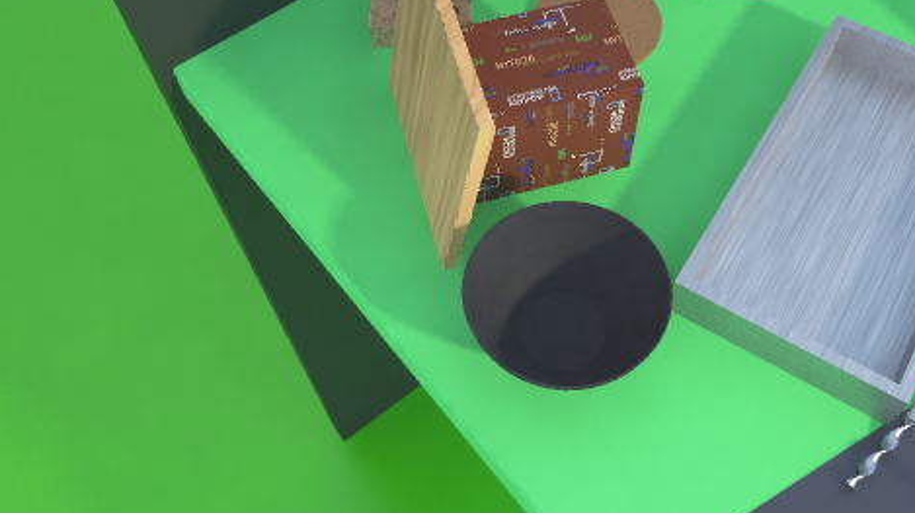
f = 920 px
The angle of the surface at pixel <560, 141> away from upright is 0°.
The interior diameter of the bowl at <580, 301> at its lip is 103 mm.
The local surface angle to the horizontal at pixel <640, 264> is 64°.
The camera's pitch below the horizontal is 60°.
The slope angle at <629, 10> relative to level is 0°.
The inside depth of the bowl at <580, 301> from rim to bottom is 48 mm.
